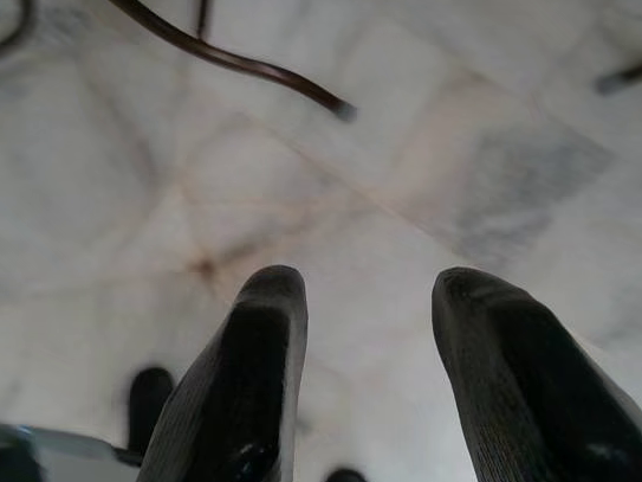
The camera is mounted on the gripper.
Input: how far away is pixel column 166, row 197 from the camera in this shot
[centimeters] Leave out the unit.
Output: 73.1
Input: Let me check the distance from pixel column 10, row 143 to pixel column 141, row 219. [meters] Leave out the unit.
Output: 0.309
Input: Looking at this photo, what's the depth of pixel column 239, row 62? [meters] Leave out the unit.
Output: 0.635
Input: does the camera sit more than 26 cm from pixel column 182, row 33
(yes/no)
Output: Yes.
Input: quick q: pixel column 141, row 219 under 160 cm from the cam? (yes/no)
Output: Yes.
